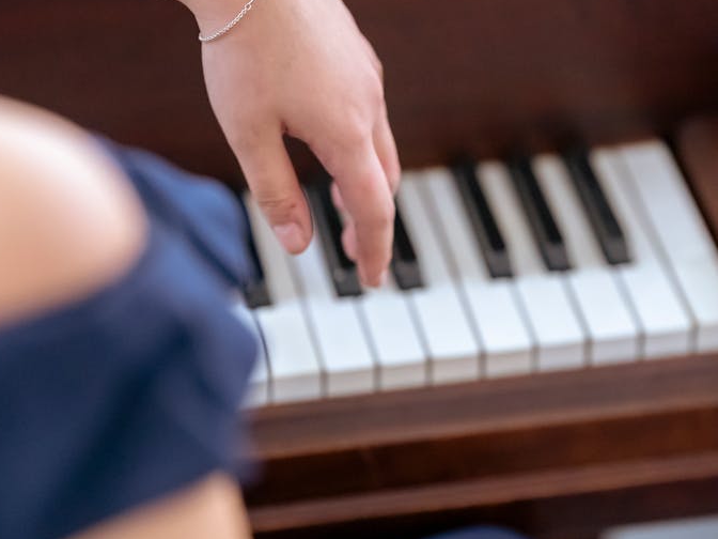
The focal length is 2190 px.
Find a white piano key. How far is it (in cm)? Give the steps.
Pixel: (477, 282)
Edges: (428, 171), (517, 371)
Size in the image = sqrt((517 - 428)^2 + (371 - 171)^2) = 219 px
Real size ≈ 9.9 cm
Distance from the camera = focal length * real size / size in the image = 2190 * 9.9 / 219 = 99.0 cm
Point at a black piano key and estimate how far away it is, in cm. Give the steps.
Pixel: (483, 219)
Edges: (459, 160), (504, 277)
Size in the image = sqrt((504 - 459)^2 + (277 - 160)^2) = 125 px
Real size ≈ 5.8 cm
Distance from the camera = focal length * real size / size in the image = 2190 * 5.8 / 125 = 101.6 cm
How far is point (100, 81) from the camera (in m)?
1.006
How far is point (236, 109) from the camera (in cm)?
84.8
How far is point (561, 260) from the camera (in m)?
1.001
